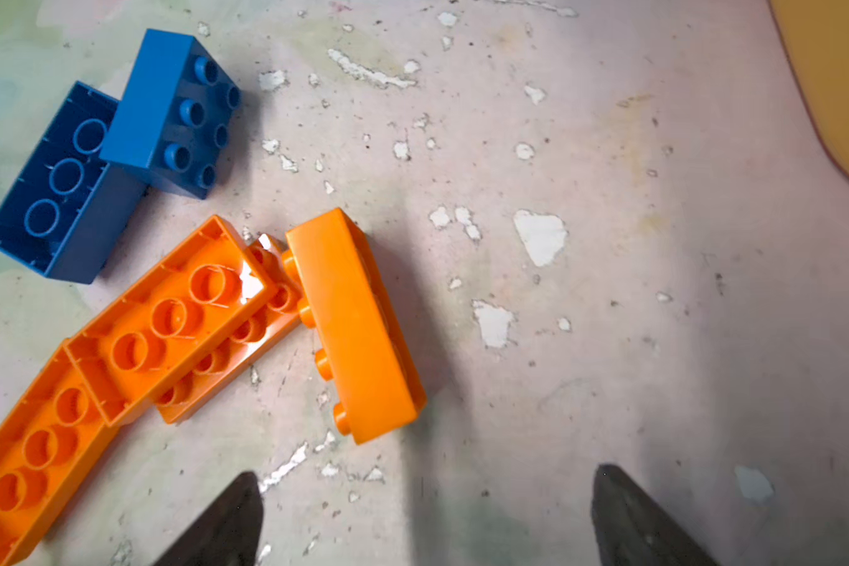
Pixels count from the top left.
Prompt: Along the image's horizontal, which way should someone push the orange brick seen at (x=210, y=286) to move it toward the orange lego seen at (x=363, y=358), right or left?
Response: right

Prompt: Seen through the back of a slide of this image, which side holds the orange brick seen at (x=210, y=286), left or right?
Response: right

